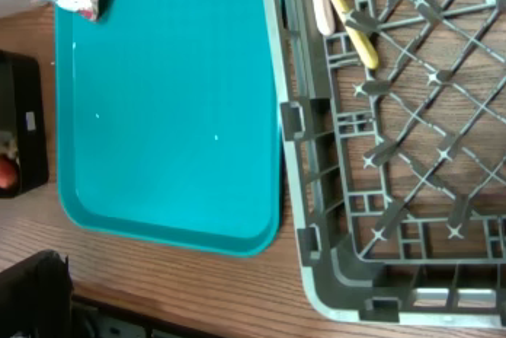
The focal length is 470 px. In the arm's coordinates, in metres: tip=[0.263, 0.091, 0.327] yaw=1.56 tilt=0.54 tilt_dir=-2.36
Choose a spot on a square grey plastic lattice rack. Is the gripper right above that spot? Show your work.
Square grey plastic lattice rack: pixel (457, 147)
Where the gripper would land: (444, 126)
Offset right in the image ~ 0.011 m
Offset up in the image ~ -0.017 m
Image right, in the arm's axes = (cos(yaw), sin(yaw)) = (cos(1.56), sin(1.56)) = (0.011, 1.000)
Image up, in the arm's axes = (-sin(yaw), cos(yaw)) = (-1.000, 0.011)
Move = offset right * image right + offset up * image up = 0.011 * (0.011, 1.000) + (-0.017) * (-1.000, 0.011) = (0.017, 0.011) m
Target = tip + move = (0.263, 0.091) + (0.017, 0.011) = (0.280, 0.102) m
Length of the move = sqrt(0.017**2 + 0.011**2) = 0.02025 m
Lined up (within 0.02 m)? 0.02025 >= 0.02, so no
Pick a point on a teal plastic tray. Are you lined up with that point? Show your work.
Teal plastic tray: pixel (169, 130)
Where the gripper would land: (444, 126)
Offset right in the image ~ -0.290 m
Offset up in the image ~ -0.019 m
Image right, in the arm's axes = (cos(yaw), sin(yaw)) = (cos(1.56), sin(1.56)) = (0.011, 1.000)
Image up, in the arm's axes = (-sin(yaw), cos(yaw)) = (-1.000, 0.011)
Move = offset right * image right + offset up * image up = -0.290 * (0.011, 1.000) + (-0.019) * (-1.000, 0.011) = (0.016, -0.290) m
Target = tip + move = (0.263, 0.091) + (0.016, -0.290) = (0.279, -0.199) m
Length of the move = sqrt(0.016**2 + (-0.290)**2) = 0.290 m
Lined up (within 0.02 m)? 0.290 >= 0.02, so no
